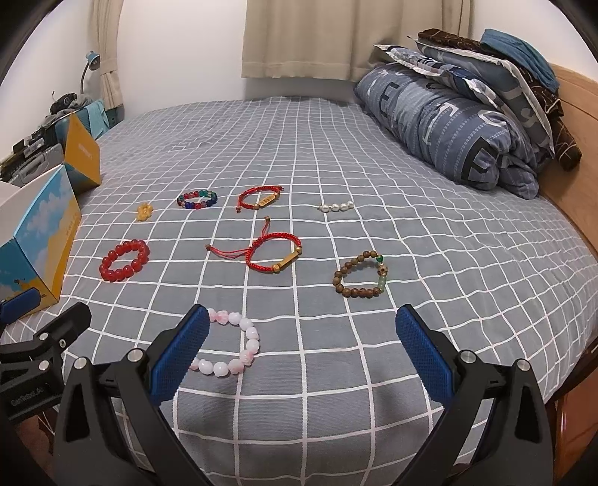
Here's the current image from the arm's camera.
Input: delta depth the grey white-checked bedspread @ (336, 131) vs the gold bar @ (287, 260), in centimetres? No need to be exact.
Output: 53
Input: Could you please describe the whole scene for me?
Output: Several beaded and braided bracelets are spread out on a bed with a grey cover patterned with white lines. Folded bedding and pillows are piled at the right, with boxes and other items at the left and beige curtains behind. Dark gripper fingers with blue pads reach in from the bottom of the view.
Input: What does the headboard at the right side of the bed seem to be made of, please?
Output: It seems to be wood.
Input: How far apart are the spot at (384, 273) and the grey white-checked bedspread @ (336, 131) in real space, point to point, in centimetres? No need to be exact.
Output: 69
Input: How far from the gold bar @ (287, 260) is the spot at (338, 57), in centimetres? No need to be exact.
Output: 105
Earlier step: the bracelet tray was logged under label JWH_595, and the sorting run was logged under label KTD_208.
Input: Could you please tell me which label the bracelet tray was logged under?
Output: The bracelet tray was logged under label JWH_595.
